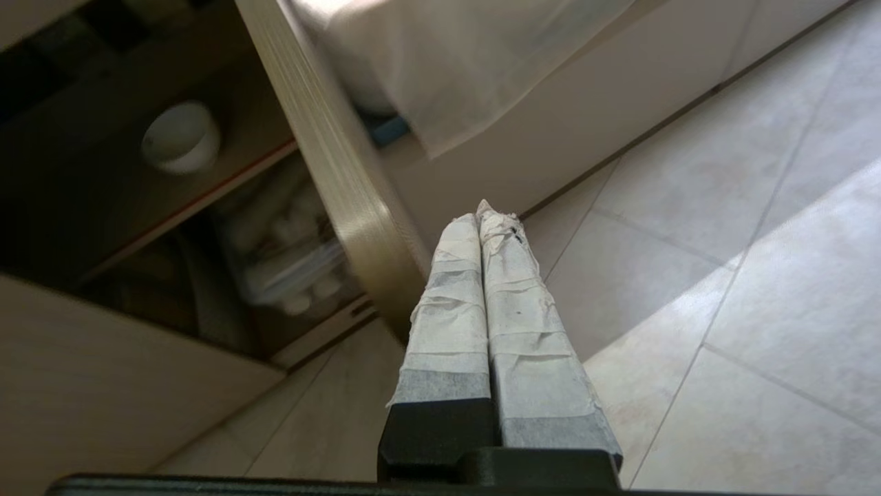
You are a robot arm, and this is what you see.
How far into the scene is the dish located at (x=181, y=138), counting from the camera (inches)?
The dish located at (x=181, y=138) sits about 27.5 in away.
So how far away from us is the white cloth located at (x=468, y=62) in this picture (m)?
Around 0.655 m.
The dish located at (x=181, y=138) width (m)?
0.120 m, roughly.
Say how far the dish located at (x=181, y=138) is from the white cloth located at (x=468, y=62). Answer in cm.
Close to 46.8 cm.
